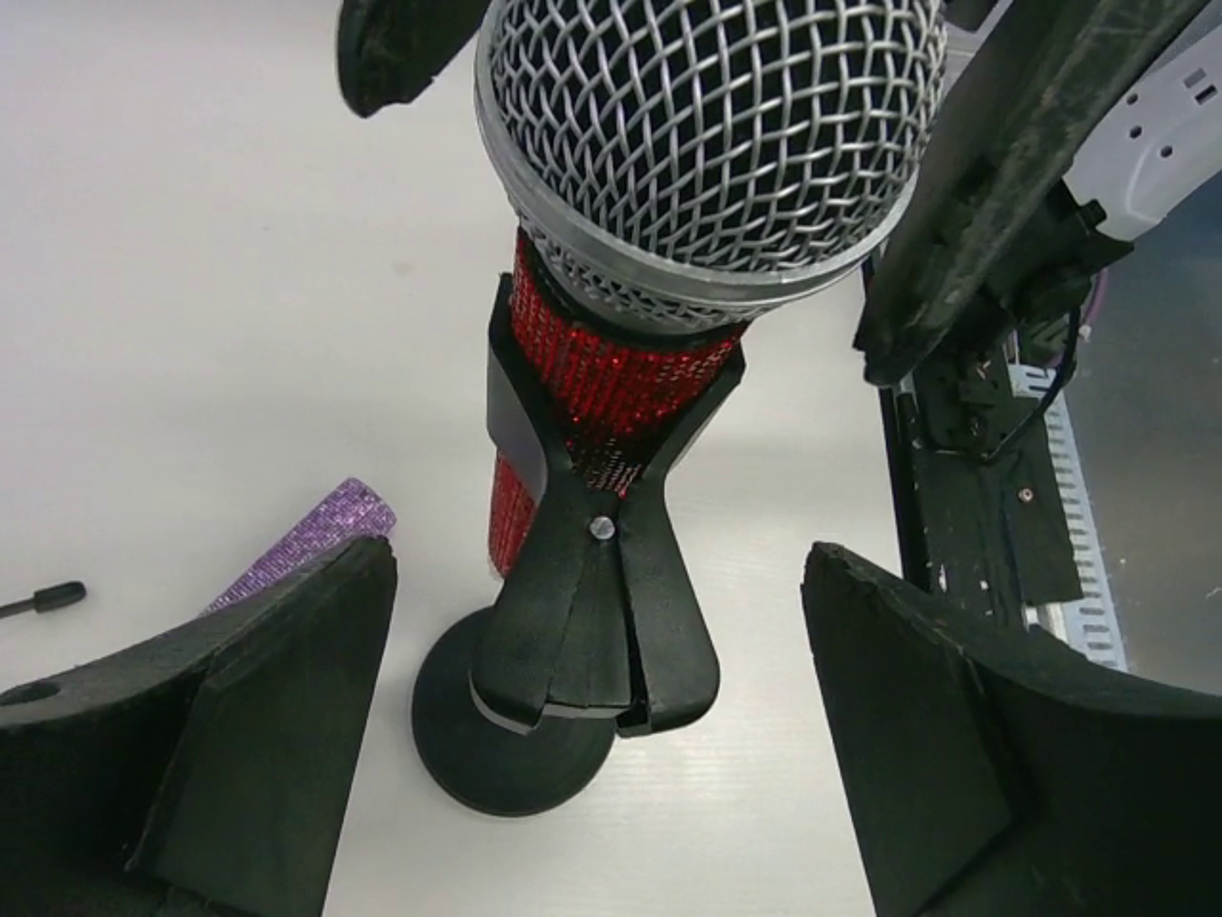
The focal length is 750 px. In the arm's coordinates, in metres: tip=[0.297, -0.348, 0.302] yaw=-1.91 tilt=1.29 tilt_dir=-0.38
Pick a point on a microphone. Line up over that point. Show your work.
Microphone: at (650, 268)
Going straight down, the gripper lands at: (595, 554)
Offset right in the image ≈ -0.004 m
Offset up in the image ≈ 0.008 m
Image right, in the arm's axes = (cos(yaw), sin(yaw)) = (cos(-1.91), sin(-1.91)) = (-0.333, -0.943)
Image up, in the arm's axes = (-sin(yaw), cos(yaw)) = (0.943, -0.333)
Move = offset right × image right + offset up × image up = -0.004 × (-0.333, -0.943) + 0.008 × (0.943, -0.333) = (0.009, 0.001) m
Goal = tip + move = (0.297, -0.348) + (0.009, 0.001) = (0.306, -0.347) m
Length of the move = √(0.009² + 0.001²) = 0.009 m
Lined up before the move (within 0.02 m)? 0.009 < 0.02, so yes
